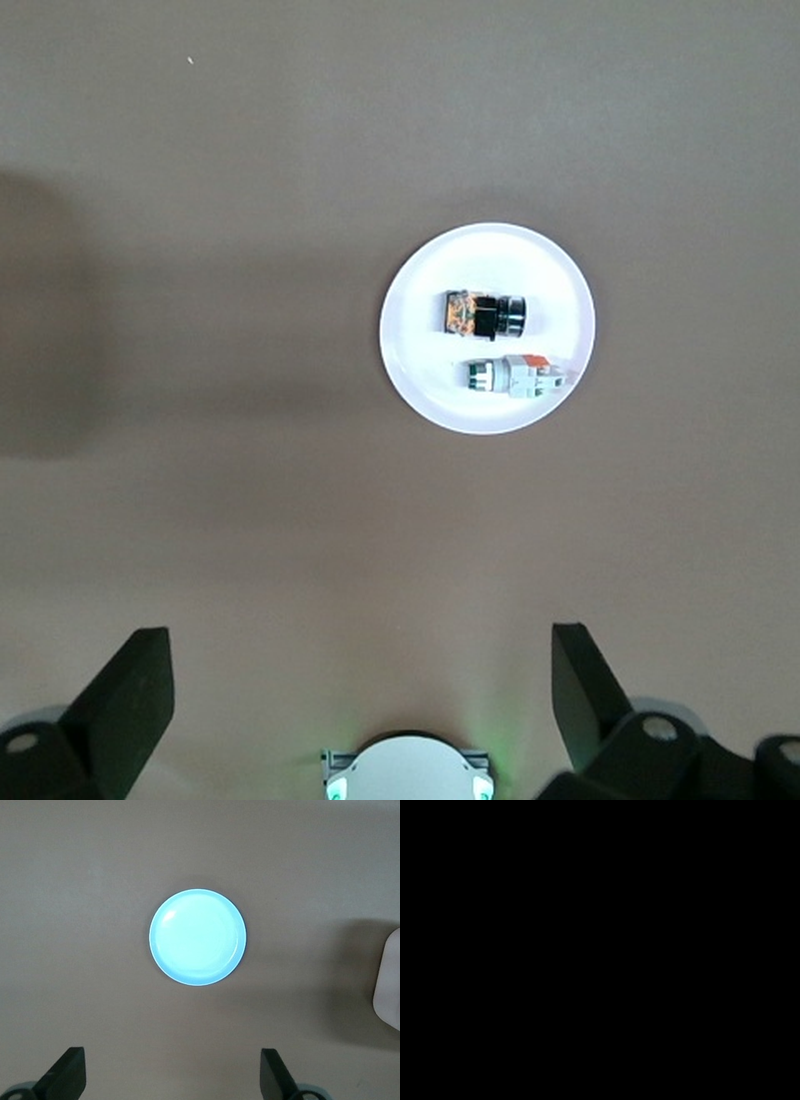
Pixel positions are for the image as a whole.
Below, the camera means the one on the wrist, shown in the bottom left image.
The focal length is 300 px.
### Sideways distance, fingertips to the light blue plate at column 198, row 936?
Best guess: 2.3 cm right.

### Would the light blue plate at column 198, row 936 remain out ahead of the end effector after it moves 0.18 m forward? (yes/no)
Yes

